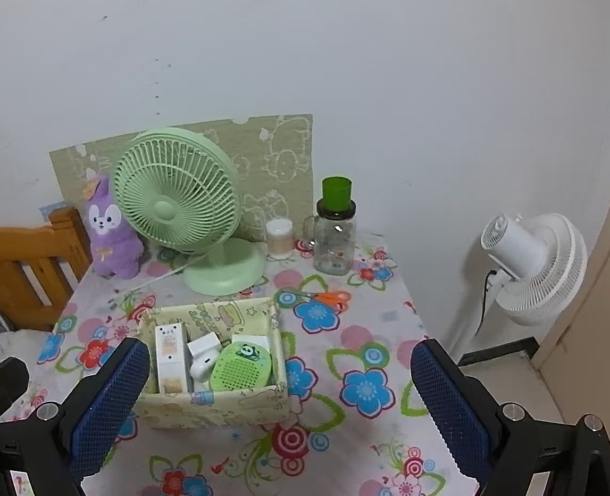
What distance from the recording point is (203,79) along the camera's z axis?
1.787 ft

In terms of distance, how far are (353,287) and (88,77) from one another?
0.691 m

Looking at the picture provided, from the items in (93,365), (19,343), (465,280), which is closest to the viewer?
(93,365)

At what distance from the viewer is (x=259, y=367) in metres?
0.418

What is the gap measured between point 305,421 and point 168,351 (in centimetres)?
21.6

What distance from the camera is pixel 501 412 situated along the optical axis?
0.069 m

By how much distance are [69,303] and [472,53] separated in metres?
1.039

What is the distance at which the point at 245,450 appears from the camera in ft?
1.198

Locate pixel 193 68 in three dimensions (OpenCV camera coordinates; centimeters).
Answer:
(-20.5, -34.2, 53.0)

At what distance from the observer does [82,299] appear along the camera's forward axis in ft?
1.928

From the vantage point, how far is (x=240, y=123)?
607mm

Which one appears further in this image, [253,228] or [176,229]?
[253,228]

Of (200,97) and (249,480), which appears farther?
(200,97)

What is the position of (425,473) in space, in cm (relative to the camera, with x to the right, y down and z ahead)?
(16.1, 28.7, 32.7)

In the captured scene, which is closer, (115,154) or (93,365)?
(93,365)

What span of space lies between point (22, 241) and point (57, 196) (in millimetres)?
191

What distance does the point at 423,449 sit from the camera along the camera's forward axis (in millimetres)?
356

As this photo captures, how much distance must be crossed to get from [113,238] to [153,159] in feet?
0.956

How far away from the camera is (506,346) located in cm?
124.1

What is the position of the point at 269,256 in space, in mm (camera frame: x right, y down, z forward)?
(-76, 19, 708)

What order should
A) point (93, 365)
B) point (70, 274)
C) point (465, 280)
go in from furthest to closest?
point (465, 280), point (70, 274), point (93, 365)

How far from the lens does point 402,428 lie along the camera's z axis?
38.5 cm

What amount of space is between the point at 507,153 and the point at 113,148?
0.935 m
